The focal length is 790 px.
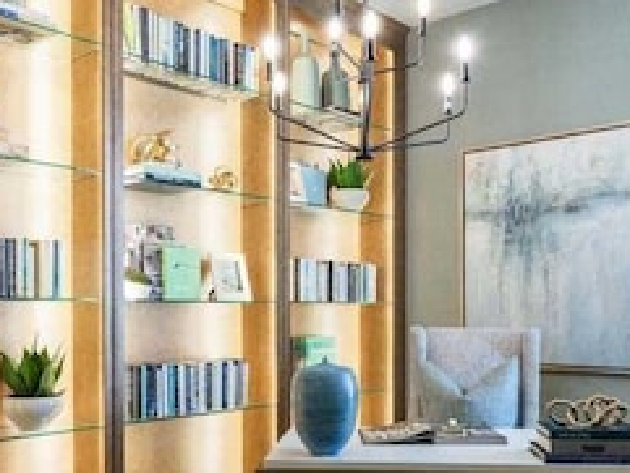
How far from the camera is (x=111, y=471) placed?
3.08 metres

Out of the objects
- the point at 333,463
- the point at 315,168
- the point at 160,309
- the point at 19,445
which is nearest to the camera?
the point at 333,463

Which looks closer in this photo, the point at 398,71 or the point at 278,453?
the point at 278,453

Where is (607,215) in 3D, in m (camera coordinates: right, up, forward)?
(1.41, 0.09, 3.86)

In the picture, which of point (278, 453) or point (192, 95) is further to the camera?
point (192, 95)

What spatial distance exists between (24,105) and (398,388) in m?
2.52

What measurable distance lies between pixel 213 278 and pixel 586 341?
72.8 inches

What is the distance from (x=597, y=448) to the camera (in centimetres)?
220

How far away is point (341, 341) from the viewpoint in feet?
14.7

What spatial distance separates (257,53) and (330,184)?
0.80 metres

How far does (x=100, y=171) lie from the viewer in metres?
3.16

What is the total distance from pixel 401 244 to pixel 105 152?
2066mm

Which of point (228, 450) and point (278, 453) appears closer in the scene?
point (278, 453)

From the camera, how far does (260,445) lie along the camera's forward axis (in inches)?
152

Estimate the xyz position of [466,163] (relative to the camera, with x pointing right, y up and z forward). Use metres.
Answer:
(0.84, 0.39, 4.46)

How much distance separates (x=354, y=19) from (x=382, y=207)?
1062 millimetres

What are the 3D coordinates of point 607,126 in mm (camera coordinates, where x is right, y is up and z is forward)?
(1405, 515, 3895)

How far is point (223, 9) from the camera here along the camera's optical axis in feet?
13.1

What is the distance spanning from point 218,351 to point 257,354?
196 millimetres

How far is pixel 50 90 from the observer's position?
3.28m

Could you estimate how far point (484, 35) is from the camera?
4.44 metres

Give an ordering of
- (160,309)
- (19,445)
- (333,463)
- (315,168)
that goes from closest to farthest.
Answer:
(333,463) → (19,445) → (160,309) → (315,168)

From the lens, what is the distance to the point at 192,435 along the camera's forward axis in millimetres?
3718
